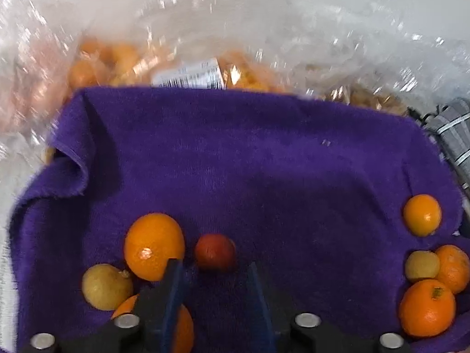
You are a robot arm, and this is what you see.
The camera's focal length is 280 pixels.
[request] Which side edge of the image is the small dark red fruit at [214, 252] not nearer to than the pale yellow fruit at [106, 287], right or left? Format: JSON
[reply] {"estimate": "left"}
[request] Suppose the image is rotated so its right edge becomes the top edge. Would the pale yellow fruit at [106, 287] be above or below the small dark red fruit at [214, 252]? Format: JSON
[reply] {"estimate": "below"}
